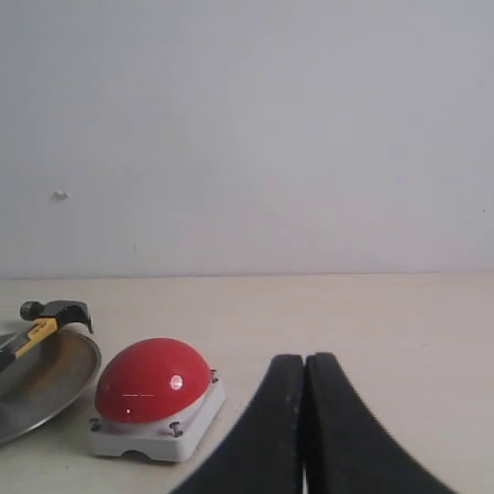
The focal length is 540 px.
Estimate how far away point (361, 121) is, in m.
0.66
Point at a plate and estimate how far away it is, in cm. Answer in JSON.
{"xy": [52, 374], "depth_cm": 53.6}
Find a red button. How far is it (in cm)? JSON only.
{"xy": [157, 376], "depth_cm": 41.8}
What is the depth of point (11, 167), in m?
0.72
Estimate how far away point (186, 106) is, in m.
0.67
